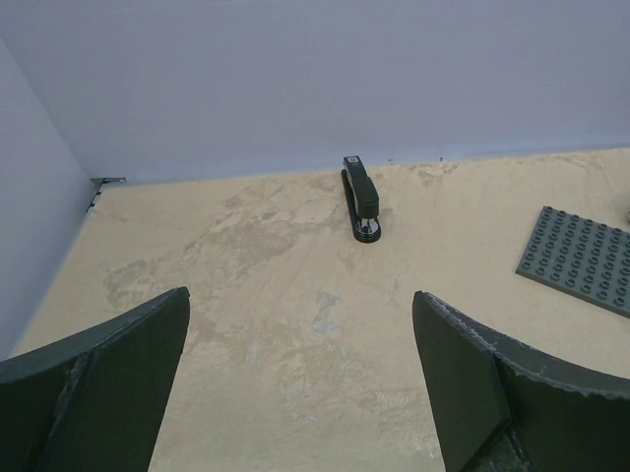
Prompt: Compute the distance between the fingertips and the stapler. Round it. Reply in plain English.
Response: The fingertips are 34 cm from the stapler.

